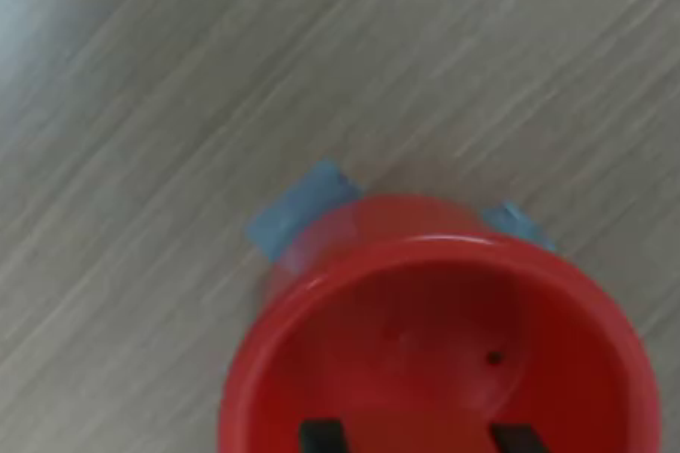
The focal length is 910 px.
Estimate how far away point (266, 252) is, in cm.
27.1
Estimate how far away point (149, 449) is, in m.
0.28
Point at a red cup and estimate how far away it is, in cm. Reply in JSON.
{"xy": [403, 309], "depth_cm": 26.8}
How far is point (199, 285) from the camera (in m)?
0.27
